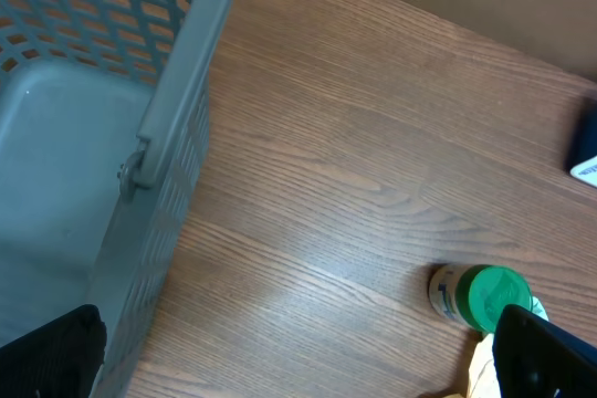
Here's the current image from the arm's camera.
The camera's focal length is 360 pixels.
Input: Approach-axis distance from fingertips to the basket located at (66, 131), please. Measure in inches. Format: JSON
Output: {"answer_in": 13.2}
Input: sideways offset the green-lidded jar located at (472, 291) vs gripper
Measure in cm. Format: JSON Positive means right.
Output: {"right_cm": 15.6}
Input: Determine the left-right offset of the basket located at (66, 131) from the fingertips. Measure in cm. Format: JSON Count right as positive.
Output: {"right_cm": -24.9}
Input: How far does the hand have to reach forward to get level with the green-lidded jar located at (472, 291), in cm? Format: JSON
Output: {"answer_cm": 15.7}
